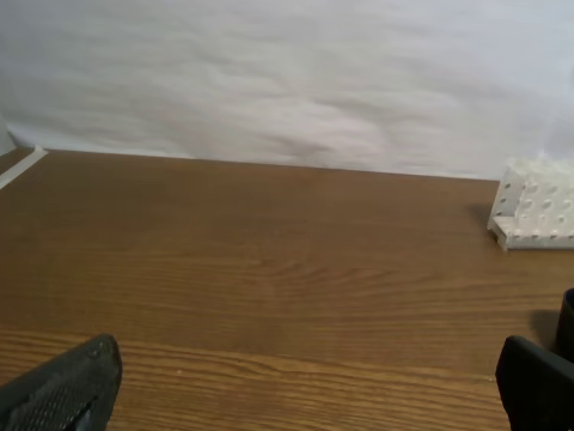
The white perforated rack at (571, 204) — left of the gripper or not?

No.

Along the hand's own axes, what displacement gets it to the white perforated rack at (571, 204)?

27.0 cm right, 10.3 cm down and 33.2 cm forward.

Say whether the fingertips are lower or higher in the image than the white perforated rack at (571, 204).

Lower.

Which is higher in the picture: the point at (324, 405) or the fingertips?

The fingertips.

